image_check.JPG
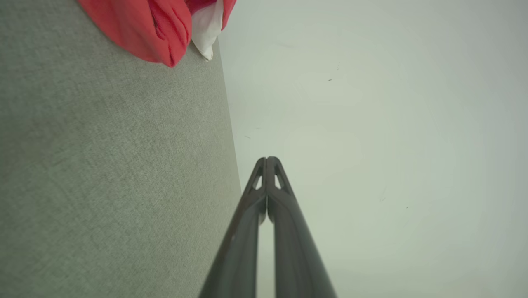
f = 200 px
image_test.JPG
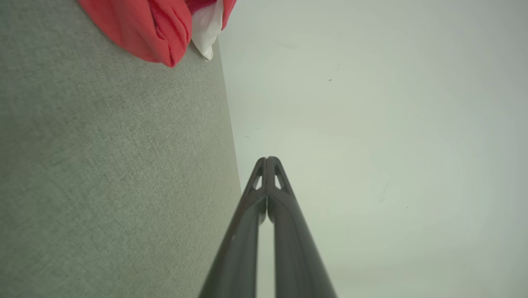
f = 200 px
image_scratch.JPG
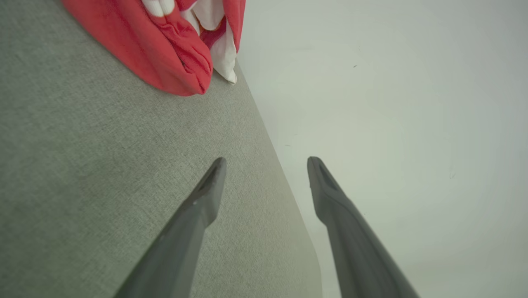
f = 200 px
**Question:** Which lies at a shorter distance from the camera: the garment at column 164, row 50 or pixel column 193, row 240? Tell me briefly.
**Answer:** Should be pixel column 193, row 240.

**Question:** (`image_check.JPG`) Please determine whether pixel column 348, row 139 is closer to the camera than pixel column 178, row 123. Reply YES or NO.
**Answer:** NO

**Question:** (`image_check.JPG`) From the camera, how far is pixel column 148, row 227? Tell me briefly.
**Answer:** The depth is 197 millimetres.

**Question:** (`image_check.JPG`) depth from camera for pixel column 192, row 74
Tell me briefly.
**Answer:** Looks like 310 millimetres.

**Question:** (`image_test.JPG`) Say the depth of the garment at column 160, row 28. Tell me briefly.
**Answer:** Depth: 148 millimetres.

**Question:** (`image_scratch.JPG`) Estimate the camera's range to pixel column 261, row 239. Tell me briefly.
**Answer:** About 296 millimetres.

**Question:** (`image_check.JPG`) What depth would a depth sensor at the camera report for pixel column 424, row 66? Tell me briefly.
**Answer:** Pixel column 424, row 66 sits about 490 millimetres away.

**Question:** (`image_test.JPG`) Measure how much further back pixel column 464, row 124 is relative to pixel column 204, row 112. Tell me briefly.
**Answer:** by 153 millimetres

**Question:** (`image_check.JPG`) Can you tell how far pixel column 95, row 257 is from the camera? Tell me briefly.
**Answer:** Maybe 143 millimetres.

